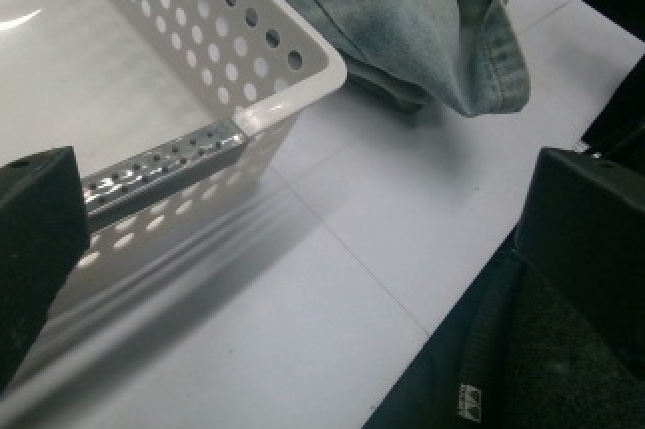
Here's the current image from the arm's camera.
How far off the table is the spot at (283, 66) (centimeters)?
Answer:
6.4
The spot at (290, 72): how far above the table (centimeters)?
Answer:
6.4
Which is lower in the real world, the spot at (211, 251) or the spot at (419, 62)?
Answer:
spot at (211, 251)
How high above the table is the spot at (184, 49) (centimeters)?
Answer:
2.3
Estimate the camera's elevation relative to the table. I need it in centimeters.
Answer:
18.2
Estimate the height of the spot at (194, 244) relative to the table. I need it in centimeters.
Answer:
0.0
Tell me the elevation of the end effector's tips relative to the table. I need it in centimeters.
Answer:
10.1
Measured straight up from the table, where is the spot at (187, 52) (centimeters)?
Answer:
2.3
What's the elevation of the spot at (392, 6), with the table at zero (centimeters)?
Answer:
7.0
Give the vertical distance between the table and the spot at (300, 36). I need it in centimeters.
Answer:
8.0
